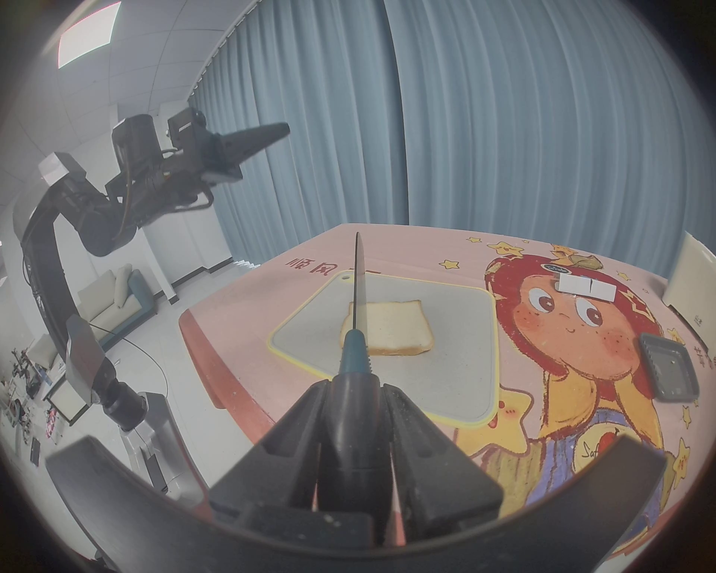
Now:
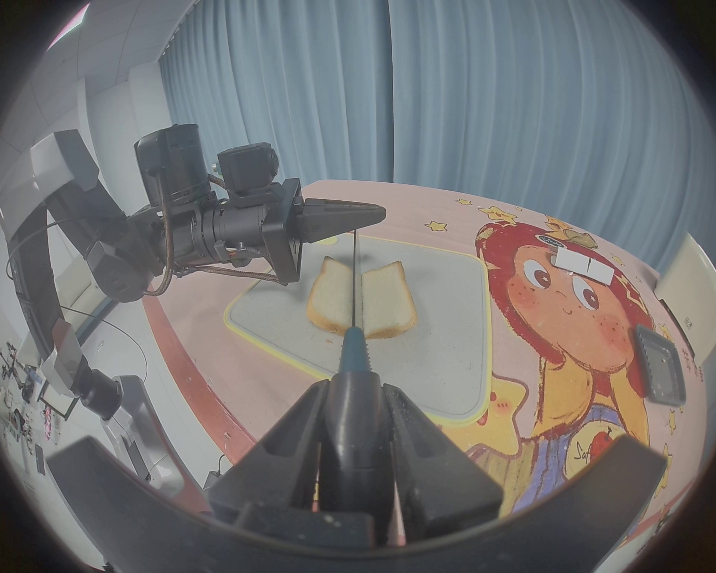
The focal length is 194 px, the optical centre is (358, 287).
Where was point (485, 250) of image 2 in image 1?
[493, 283]
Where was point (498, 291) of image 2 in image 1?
[504, 318]
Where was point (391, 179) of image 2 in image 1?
[406, 220]
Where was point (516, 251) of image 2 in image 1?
[522, 282]
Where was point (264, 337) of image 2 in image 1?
[305, 358]
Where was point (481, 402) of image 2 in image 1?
[491, 408]
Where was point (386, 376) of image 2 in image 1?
[410, 389]
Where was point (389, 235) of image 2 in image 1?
[407, 274]
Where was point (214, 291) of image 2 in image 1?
[255, 320]
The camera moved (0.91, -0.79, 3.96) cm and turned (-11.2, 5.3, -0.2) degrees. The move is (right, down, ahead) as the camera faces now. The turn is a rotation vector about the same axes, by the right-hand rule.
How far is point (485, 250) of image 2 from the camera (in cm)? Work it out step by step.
Match in image 1: (493, 283)
Lens distortion: too large to triangulate
Depth by eye: about 23.8 cm
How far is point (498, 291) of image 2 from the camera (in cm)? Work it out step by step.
Match in image 1: (504, 318)
Lens distortion: too large to triangulate
Depth by eye: about 18.3 cm
